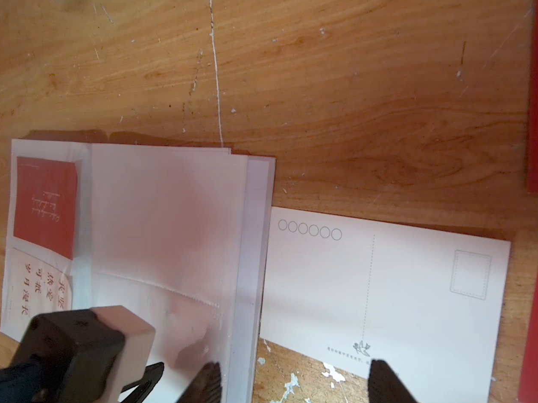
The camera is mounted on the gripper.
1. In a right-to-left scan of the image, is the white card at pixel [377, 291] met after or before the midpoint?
before
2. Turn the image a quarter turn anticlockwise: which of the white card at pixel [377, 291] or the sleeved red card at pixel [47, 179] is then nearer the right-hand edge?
the white card
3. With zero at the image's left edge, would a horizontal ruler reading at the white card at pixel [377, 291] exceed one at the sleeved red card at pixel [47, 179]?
yes
